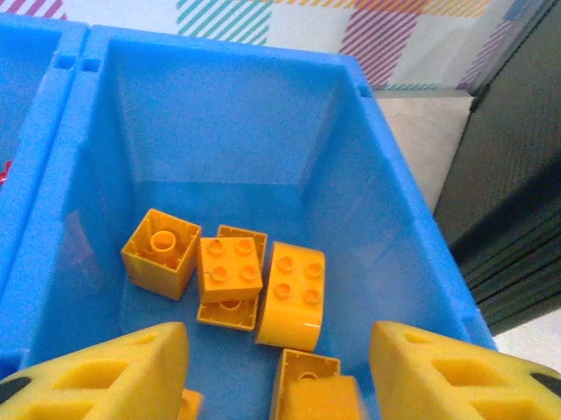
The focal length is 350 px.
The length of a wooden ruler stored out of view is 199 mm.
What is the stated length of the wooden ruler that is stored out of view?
The stated length of the wooden ruler is 199 mm.
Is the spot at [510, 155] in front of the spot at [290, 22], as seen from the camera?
yes
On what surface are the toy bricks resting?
The toy bricks are resting on the floor of a blue plastic bin.
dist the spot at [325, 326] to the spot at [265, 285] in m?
approximately 0.049 m
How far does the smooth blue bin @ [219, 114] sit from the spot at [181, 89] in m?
approximately 0.030 m
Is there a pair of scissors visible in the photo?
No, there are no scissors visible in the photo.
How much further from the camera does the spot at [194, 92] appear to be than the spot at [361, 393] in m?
approximately 0.033 m
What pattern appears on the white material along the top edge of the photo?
It bears patches of coloured diagonal stripes.
